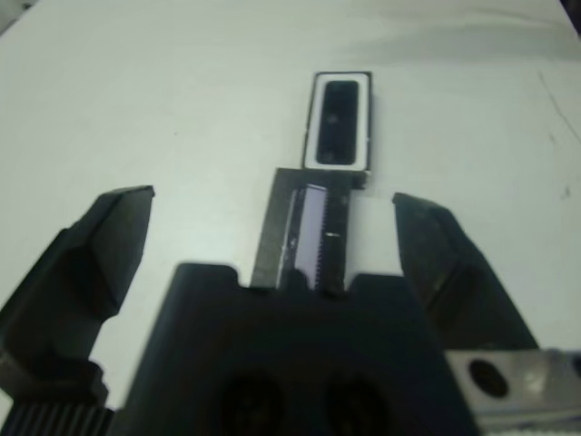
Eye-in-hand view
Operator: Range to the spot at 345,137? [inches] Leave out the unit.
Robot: 8.0
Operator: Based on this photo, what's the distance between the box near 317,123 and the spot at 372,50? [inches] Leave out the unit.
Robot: 5.3
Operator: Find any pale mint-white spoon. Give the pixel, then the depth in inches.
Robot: No pale mint-white spoon in view.
